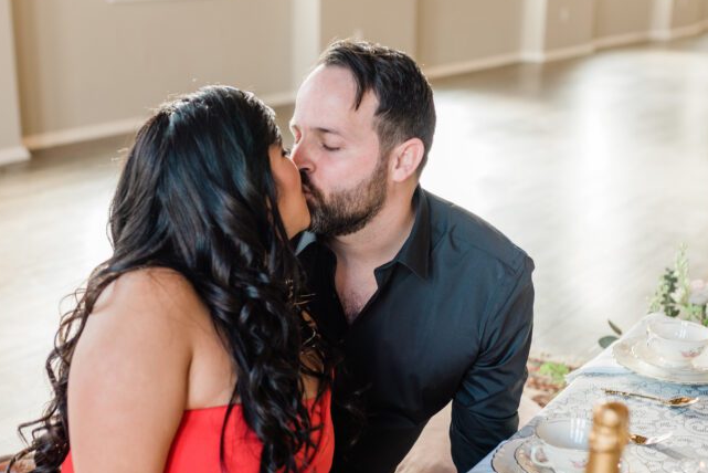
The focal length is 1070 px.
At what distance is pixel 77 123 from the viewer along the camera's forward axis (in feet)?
23.6

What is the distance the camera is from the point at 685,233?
5272 millimetres

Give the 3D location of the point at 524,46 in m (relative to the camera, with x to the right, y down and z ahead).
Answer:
(1.96, -2.18, 12.65)

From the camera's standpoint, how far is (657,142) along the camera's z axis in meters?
7.61

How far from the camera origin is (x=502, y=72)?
11.4 meters

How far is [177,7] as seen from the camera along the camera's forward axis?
7664 millimetres

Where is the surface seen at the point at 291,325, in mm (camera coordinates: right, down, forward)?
(-79, 112, 1343)

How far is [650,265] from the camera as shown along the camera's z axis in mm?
4686

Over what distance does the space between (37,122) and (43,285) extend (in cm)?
295

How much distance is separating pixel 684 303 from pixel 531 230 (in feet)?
10.1

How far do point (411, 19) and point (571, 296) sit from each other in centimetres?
640

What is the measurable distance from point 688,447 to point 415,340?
547 mm

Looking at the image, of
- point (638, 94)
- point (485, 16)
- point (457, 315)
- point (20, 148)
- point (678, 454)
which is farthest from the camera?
point (485, 16)

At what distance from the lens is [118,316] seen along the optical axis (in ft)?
3.89

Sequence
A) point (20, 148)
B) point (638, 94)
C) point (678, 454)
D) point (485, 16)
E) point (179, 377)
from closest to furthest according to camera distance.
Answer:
point (179, 377), point (678, 454), point (20, 148), point (638, 94), point (485, 16)

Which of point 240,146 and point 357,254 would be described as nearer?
point 240,146

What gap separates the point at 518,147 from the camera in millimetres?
7275

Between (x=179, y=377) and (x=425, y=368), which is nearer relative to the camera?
(x=179, y=377)

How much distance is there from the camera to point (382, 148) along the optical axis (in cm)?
185

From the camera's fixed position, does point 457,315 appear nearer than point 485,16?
Yes

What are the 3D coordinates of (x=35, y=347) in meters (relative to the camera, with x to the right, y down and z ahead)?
(-1.09, 0.38, 3.59)

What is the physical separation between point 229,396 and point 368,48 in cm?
80

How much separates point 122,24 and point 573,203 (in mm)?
3365
